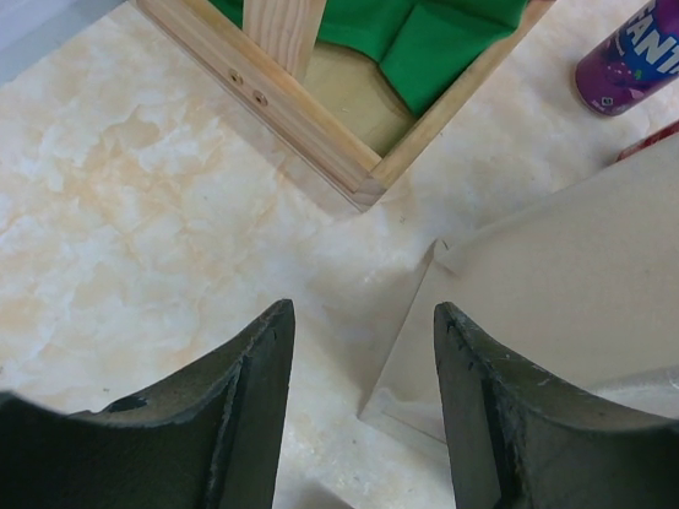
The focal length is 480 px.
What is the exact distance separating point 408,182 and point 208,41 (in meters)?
0.175

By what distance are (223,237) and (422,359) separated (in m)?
0.159

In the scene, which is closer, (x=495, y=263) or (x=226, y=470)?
(x=226, y=470)

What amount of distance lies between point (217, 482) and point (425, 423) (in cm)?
26.2

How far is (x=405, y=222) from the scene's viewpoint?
37.0 cm

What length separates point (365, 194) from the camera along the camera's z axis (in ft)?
1.106

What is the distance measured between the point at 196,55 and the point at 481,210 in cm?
24.8

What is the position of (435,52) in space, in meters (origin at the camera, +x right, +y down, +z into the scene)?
(0.075, -0.157, 0.367)

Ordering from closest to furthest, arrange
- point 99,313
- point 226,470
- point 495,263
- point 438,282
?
point 226,470, point 495,263, point 99,313, point 438,282

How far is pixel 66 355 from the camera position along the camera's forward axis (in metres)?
0.295

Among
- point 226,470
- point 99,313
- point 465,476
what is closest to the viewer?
point 226,470

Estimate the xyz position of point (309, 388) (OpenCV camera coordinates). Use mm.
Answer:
(-20, 90, 324)

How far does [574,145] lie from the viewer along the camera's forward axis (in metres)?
0.429

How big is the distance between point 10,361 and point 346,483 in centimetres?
21.9

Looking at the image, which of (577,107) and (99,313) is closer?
(99,313)

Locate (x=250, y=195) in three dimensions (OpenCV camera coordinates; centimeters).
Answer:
(-6.3, -4.2, 34.6)

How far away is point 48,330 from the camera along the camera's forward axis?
0.296m

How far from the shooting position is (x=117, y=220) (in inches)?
12.63

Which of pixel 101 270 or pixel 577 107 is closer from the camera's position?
pixel 101 270

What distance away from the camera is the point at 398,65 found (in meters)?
0.372

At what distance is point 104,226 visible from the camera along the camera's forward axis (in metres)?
0.318

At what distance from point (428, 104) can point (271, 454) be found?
12.39 inches

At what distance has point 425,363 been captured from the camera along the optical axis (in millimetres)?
314
